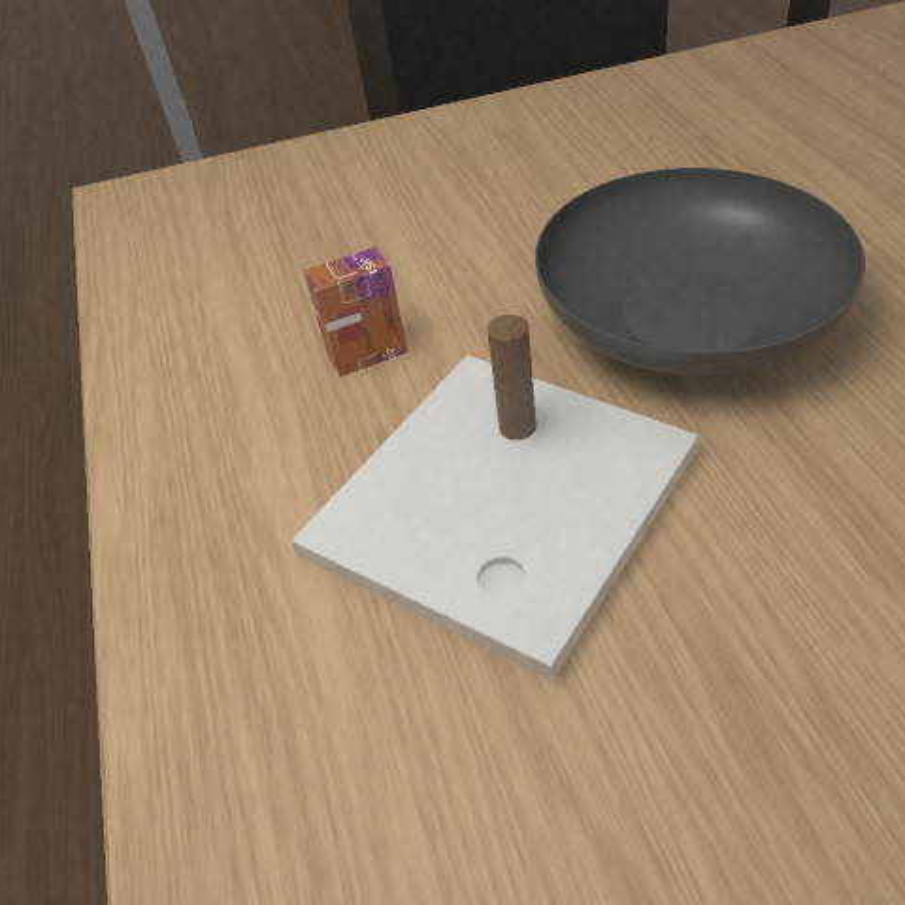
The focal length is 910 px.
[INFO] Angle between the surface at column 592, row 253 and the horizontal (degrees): 32
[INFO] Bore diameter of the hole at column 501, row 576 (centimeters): 2.0
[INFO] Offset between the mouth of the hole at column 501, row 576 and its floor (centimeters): 0.5
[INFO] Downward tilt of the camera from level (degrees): 45
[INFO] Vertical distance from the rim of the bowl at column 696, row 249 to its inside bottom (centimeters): 4.1
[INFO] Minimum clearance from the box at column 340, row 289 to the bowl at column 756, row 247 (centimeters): 7.5
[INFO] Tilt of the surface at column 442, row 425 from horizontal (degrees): 0
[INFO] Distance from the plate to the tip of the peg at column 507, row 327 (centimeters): 6.1
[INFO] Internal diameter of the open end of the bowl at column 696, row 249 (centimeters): 16.9
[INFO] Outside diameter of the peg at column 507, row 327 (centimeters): 1.8
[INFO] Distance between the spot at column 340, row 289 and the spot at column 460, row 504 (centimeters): 13.3
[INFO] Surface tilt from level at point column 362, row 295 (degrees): 90
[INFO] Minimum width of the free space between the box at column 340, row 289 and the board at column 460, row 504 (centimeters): 3.8
